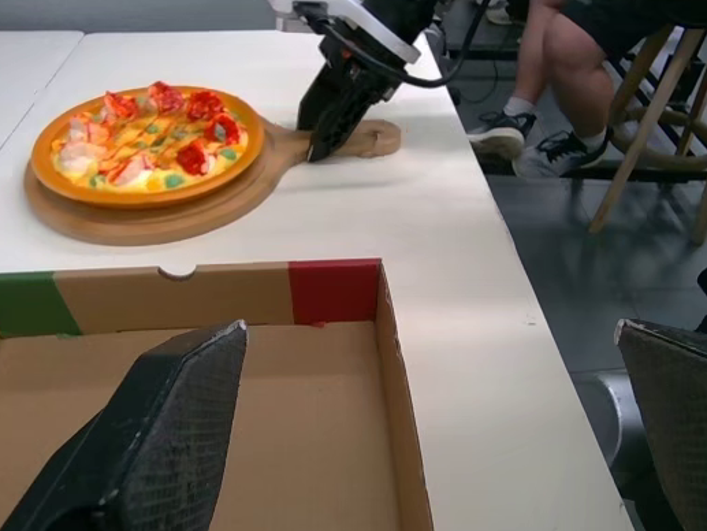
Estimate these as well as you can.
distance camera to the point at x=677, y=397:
7.8 cm
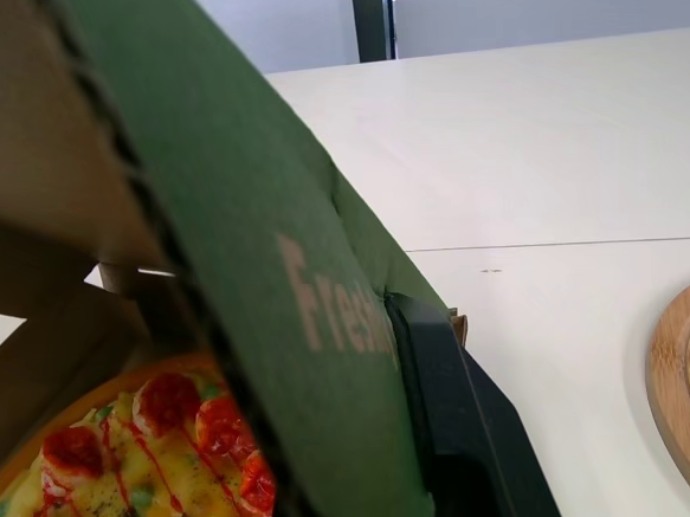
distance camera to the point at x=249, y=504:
19.0 cm
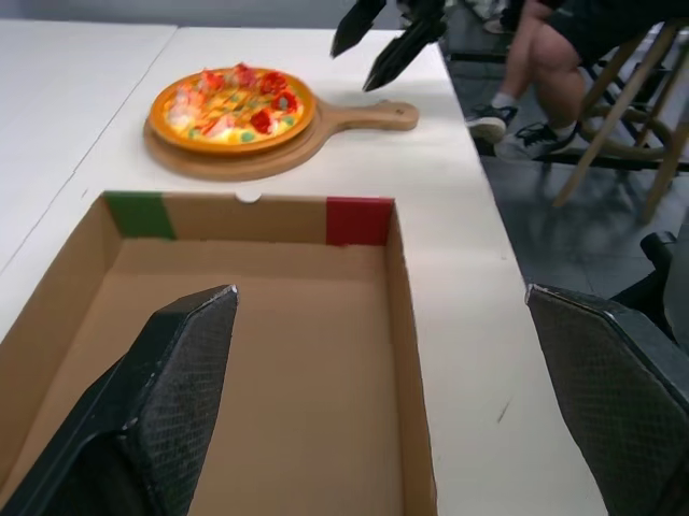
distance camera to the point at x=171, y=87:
44.1 cm
